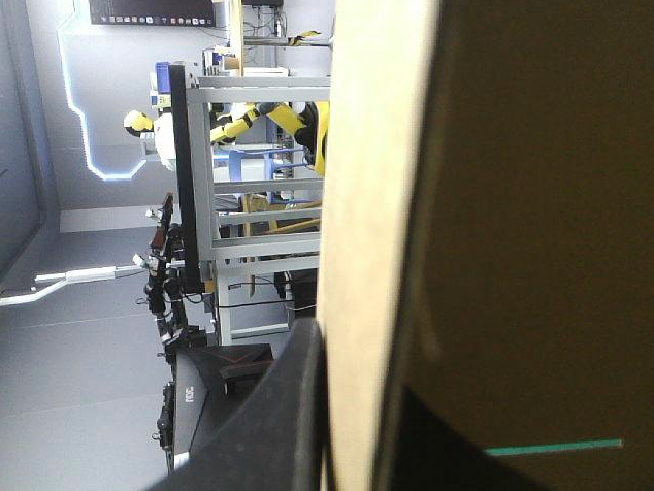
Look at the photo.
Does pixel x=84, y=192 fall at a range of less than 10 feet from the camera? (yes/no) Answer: No
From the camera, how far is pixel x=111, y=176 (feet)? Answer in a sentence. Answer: The depth is 20.4 feet.
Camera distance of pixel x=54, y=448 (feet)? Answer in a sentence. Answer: Its depth is about 8.5 feet.
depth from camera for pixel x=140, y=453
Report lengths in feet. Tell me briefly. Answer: 8.4 feet from the camera.
